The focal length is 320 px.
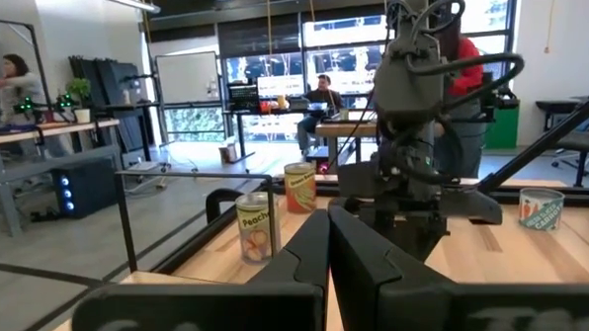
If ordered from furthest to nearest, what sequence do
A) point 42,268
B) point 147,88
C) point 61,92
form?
point 147,88, point 61,92, point 42,268

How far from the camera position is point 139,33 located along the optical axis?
472.9 centimetres

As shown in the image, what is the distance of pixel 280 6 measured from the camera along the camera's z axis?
13.896ft

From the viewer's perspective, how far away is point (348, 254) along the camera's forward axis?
0.256 ft

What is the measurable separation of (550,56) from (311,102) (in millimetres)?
2744

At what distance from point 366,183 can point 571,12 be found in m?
4.608

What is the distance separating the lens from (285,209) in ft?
2.354

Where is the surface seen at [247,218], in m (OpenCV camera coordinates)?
(-0.071, 0.081, 0.486)

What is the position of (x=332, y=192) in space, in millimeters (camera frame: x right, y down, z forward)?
(93, 65, 780)

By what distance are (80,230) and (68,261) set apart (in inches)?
22.48

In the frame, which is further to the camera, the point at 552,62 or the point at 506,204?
the point at 552,62

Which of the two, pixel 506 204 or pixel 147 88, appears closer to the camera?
pixel 506 204

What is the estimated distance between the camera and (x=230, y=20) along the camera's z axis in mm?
4415

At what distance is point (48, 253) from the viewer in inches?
93.96

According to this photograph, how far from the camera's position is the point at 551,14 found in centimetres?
348.7

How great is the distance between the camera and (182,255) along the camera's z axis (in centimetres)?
51.8

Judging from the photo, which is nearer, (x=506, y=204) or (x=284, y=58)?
(x=506, y=204)

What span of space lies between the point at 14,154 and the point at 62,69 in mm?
1240

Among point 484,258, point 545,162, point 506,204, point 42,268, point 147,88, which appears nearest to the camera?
point 484,258

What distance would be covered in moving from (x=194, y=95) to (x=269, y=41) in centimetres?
127.4

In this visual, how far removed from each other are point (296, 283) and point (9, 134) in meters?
3.499

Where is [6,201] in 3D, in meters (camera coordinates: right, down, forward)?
(-2.488, 0.308, 2.752)

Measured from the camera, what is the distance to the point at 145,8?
4433 millimetres
